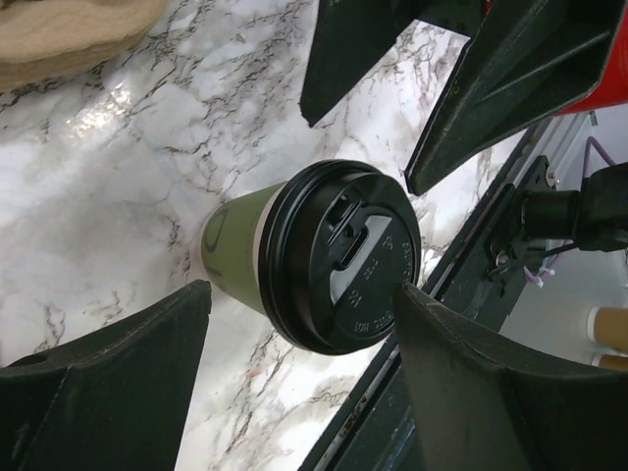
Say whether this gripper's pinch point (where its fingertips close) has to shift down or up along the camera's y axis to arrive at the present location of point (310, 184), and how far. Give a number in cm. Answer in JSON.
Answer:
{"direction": "up", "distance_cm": 4.1}

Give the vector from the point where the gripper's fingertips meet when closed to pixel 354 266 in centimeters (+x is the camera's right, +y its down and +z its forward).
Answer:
(2.3, -0.8, 1.6)

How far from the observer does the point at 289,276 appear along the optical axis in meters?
0.15

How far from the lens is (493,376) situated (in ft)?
0.21

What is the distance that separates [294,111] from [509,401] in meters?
0.26

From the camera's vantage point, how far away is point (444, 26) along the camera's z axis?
0.610 feet

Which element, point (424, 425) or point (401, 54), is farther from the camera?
point (401, 54)

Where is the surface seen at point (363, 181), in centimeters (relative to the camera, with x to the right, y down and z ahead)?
(1.9, -2.4, 15.8)

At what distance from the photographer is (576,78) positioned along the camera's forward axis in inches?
5.66

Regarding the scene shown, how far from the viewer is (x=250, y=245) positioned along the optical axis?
163mm

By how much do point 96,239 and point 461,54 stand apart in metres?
0.20

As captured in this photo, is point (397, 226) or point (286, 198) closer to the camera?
point (286, 198)

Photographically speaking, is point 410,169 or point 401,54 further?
point 401,54

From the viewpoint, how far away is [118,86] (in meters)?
0.21

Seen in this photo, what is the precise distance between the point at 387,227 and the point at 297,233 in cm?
4.9

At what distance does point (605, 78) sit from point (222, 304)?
41.4 cm

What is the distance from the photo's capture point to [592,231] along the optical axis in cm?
42.0

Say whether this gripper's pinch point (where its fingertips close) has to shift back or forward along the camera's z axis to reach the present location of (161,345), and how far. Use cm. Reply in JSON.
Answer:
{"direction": "back", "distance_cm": 4.7}

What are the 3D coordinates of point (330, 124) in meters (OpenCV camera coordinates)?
(0.011, -0.093, 0.309)

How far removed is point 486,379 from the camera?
6.8 centimetres

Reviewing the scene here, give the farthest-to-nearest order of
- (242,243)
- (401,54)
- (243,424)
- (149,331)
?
1. (401,54)
2. (243,424)
3. (242,243)
4. (149,331)

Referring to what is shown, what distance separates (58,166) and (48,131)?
0.02m

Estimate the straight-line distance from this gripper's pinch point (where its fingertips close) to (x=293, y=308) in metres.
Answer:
0.009

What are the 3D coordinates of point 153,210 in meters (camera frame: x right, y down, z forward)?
(-0.097, -0.018, 0.228)

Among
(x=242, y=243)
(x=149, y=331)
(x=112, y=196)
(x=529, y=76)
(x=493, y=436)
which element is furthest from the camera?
(x=112, y=196)

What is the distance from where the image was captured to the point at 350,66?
179 millimetres

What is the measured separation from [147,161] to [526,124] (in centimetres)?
19.6
